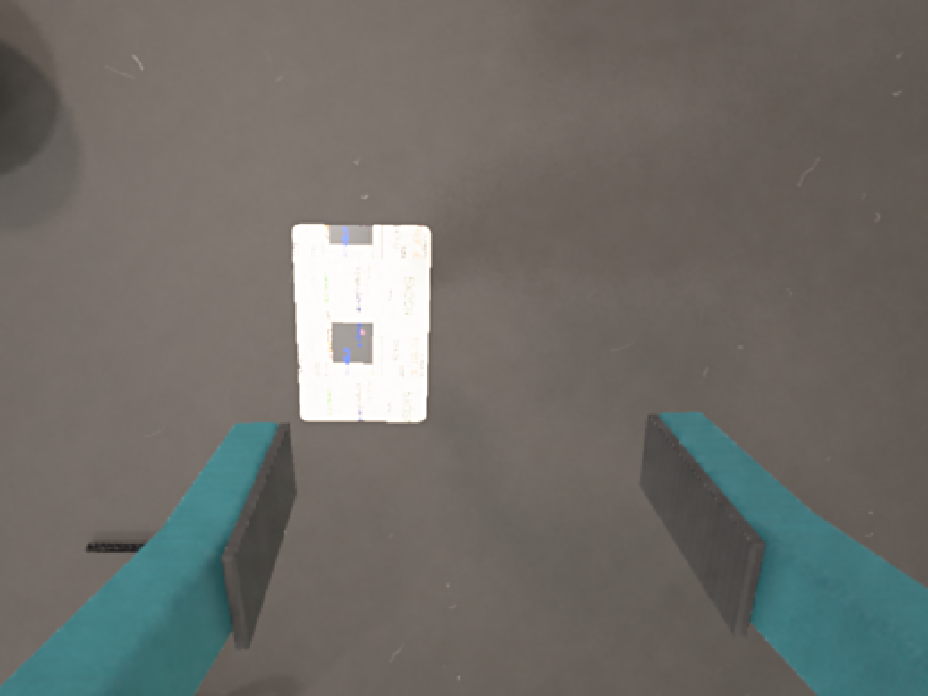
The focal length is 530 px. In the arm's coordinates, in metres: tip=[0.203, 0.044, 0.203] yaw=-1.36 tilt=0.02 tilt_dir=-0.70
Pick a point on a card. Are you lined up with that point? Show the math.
Card: at (362, 321)
Spot straight below the gripper: (435, 291)
Offset right in the picture ≈ -0.030 m
Offset up in the picture ≈ -0.012 m
Picture right, in the arm's axes = (cos(yaw), sin(yaw)) = (cos(-1.36), sin(-1.36)) = (0.209, -0.978)
Picture up, in the arm's axes = (-sin(yaw), cos(yaw)) = (0.978, 0.209)
Move = offset right × picture right + offset up × picture up = -0.030 × (0.209, -0.978) + (-0.012) × (0.978, 0.209) = (-0.018, 0.027) m
Target = tip + move = (0.203, 0.044) + (-0.018, 0.027) = (0.185, 0.071) m
Distance to move = √((-0.018)² + 0.027²) = 0.032 m
Lined up (within 0.02 m)? 0.032 ≥ 0.02, so no
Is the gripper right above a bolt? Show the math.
Bolt: at (113, 548)
Spot straight below the gripper: (435, 291)
Offset right in the picture ≈ -0.150 m
Offset up in the picture ≈ -0.116 m
Picture right, in the arm's axes = (cos(yaw), sin(yaw)) = (cos(-1.36), sin(-1.36)) = (0.209, -0.978)
Picture up, in the arm's axes = (-sin(yaw), cos(yaw)) = (0.978, 0.209)
Move = offset right × picture right + offset up × picture up = -0.150 × (0.209, -0.978) + (-0.116) × (0.978, 0.209) = (-0.145, 0.122) m
Target = tip + move = (0.203, 0.044) + (-0.145, 0.122) = (0.058, 0.166) m
Distance to move = √((-0.145)² + 0.122²) = 0.189 m
Lined up (within 0.02 m)? 0.189 ≥ 0.02, so no
